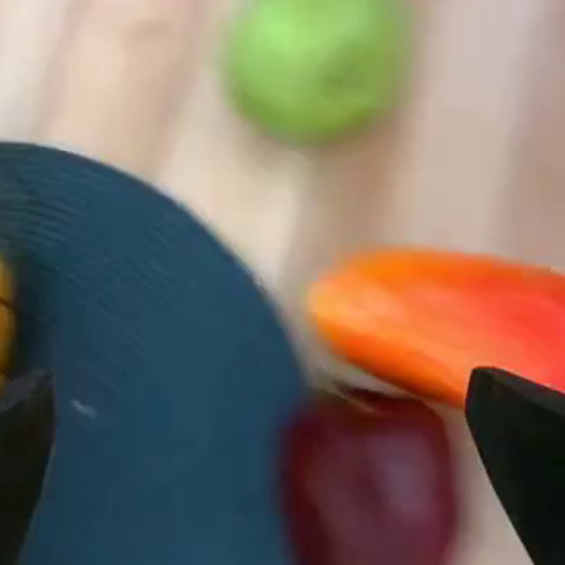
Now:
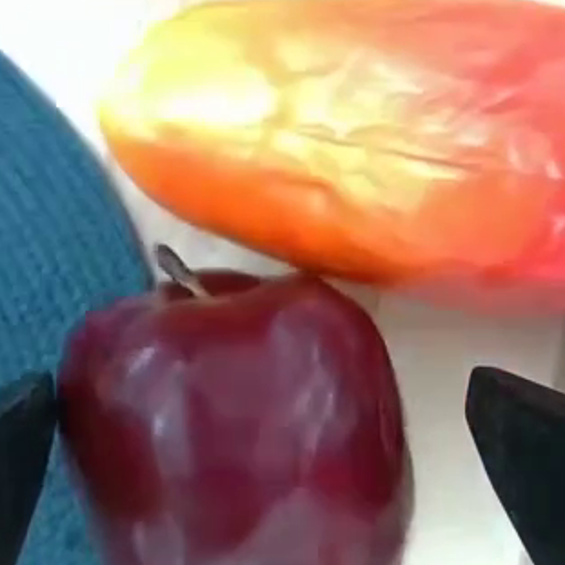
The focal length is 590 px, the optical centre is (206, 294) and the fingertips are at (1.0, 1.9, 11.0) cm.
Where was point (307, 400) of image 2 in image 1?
[418, 464]
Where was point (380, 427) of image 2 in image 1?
[453, 481]
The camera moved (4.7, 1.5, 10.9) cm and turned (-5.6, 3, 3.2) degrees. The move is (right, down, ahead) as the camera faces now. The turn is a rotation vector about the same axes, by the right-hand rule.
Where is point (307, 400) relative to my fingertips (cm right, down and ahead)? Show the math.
Match in image 1: (418, 464)
Lens distortion: small
With the camera's turn undone = (418, 464) rotated by (5.6, -3, -3.2) degrees = (387, 390)
Shift in x = 387 - 307 = 80 px
Pixels from centre = 387 - 206 = 181 px
Depth = (focal length * move right - pixels from centre * move ahead) / shift = (590 * 4.7 - 181 * 10.9) / 80 = (2773 - 1972.9) / 80 = 800.1 / 80 = 10.0 cm
Right of the camera = (x - centre x) * depth / focal length = (307 - 206) * 10.0 / 590 = 1.7 cm
Down from the camera = (y - centre y) * depth / focal length = (400 - 294) * 10.0 / 590 = 1.8 cm
From the fingertips = (right, down, depth) - fingertips = (1.7, 1.8, 10.0) - (1.0, 1.9, 11.0) = (0.7, -0.1, -1.0) cm
If I closed now, would that point be between the fingertips? yes
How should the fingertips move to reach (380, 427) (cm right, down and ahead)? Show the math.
Match in image 1: (453, 481)
Lens distortion: small, but there's too little parallax to triangulate reliably
Estimated depth ~ 10.5 cm
Right of the camera = (x - centre x) * depth / focal length = (380 - 206) * 10.5 / 590 = 3.1 cm
Down from the camera = (y - centre y) * depth / focal length = (427 - 294) * 10.5 / 590 = 2.4 cm
From the fingertips = (right, down, depth) - fingertips = (3.1, 2.4, 10.5) - (1.0, 1.9, 11.0) = (2.1, 0.5, -0.5) cm
If I closed now, would that point be between the fingertips? maybe
